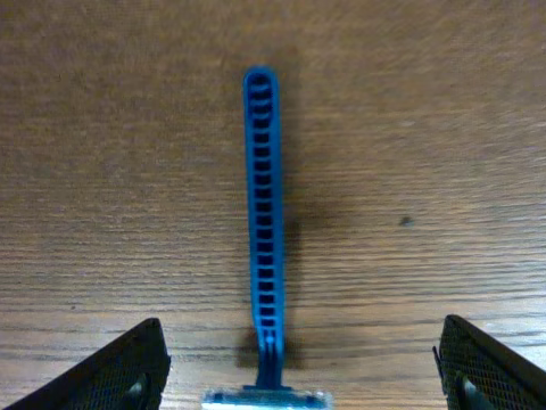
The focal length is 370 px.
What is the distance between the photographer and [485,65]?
0.374ft

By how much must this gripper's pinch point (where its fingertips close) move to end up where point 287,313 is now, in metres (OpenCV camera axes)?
(-0.002, 0.006, 0.039)

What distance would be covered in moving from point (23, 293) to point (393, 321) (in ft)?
0.460

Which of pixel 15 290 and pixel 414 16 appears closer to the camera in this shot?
pixel 414 16

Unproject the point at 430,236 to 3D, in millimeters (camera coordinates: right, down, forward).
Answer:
(54, 11, 123)

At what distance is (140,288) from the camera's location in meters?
0.142

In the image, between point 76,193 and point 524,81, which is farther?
point 76,193

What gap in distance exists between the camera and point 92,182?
14.0 cm

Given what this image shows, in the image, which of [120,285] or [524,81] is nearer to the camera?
[524,81]

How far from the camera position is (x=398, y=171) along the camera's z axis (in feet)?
0.401

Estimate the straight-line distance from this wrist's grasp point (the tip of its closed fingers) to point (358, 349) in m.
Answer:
0.047

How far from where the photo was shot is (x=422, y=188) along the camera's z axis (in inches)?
4.79

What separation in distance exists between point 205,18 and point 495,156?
0.355 feet

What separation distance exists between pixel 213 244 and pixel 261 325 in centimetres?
3.3

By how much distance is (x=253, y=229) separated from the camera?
4.79 inches

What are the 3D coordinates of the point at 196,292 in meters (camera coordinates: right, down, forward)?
(-0.028, 0.032, 0.138)

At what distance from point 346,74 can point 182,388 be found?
0.130m

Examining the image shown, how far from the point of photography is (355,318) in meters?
0.130

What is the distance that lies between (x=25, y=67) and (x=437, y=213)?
15.4 cm

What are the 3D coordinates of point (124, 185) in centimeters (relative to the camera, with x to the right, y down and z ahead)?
(-5.3, -0.7, 13.8)

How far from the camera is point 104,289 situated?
144 mm

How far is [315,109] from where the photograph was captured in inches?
4.90

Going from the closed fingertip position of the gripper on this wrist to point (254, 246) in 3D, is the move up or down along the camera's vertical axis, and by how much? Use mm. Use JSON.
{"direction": "up", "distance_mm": 20}

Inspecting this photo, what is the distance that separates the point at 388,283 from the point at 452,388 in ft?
0.149

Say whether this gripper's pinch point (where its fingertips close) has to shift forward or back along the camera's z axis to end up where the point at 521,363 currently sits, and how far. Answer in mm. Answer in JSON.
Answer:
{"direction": "back", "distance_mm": 32}
